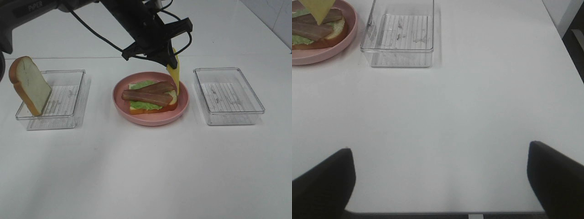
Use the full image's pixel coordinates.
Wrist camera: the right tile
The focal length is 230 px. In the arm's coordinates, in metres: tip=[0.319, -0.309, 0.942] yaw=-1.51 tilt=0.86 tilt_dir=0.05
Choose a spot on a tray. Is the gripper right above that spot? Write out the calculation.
Tray: pixel (399, 34)
Where the gripper would land: (431, 201)
Offset right in the picture ≈ -0.072 m
Offset up in the picture ≈ 0.341 m
Picture right, in the arm's axes = (cos(yaw), sin(yaw)) = (cos(-1.51), sin(-1.51)) = (0.061, -0.998)
Picture up, in the arm's axes = (-sin(yaw), cos(yaw)) = (0.998, 0.061)
Move = offset right * picture right + offset up * picture up = -0.072 * (0.061, -0.998) + 0.341 * (0.998, 0.061) = (0.336, 0.093) m
New position = tip + move = (0.319, -0.309) + (0.336, 0.093) = (0.655, -0.216) m
Distance to move = sqrt(0.336^2 + 0.093^2) = 0.349 m
Lined up (within 0.02 m)? 0.349 >= 0.02, so no
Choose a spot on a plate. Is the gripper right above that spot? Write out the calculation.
Plate: pixel (333, 50)
Where the gripper would land: (431, 201)
Offset right in the picture ≈ -0.191 m
Offset up in the picture ≈ 0.269 m
Picture right, in the arm's axes = (cos(yaw), sin(yaw)) = (cos(-1.51), sin(-1.51)) = (0.061, -0.998)
Picture up, in the arm's axes = (-sin(yaw), cos(yaw)) = (0.998, 0.061)
Move = offset right * picture right + offset up * picture up = -0.191 * (0.061, -0.998) + 0.269 * (0.998, 0.061) = (0.257, 0.207) m
New position = tip + move = (0.319, -0.309) + (0.257, 0.207) = (0.576, -0.102) m
Distance to move = sqrt(0.257^2 + 0.207^2) = 0.330 m
Lined up (within 0.02 m)? 0.330 >= 0.02, so no
